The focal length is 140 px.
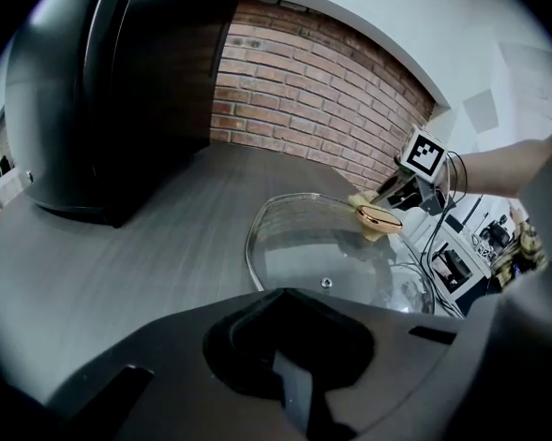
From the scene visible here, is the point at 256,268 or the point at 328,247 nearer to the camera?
the point at 256,268

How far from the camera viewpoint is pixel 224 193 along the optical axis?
0.797 feet

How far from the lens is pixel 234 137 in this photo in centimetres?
56.1

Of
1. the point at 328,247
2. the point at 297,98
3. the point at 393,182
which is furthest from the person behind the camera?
the point at 297,98

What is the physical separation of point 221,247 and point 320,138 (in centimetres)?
66.8

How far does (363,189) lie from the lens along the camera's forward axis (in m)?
0.792

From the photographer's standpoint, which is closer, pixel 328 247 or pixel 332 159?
pixel 328 247

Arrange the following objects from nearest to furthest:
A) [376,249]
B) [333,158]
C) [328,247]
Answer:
[328,247]
[376,249]
[333,158]

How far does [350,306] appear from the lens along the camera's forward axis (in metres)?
0.066

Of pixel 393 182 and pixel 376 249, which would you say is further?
pixel 393 182

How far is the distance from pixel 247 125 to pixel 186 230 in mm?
567

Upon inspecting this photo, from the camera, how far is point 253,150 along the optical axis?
553 millimetres

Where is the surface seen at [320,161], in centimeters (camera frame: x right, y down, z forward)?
(22.7, -30.2, 66.7)

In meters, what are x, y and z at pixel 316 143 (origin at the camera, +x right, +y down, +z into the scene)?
(0.190, -0.369, 0.610)

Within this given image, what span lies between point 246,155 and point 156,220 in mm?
378

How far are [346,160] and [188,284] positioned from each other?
0.811m

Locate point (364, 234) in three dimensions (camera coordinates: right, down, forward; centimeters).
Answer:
(11.2, 1.8, 16.1)

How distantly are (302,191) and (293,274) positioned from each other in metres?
0.220

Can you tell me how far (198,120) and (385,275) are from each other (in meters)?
0.489

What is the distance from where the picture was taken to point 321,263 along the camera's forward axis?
164 mm

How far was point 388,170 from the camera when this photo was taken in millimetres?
718

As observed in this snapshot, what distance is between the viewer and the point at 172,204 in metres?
0.188

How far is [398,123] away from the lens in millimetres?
530
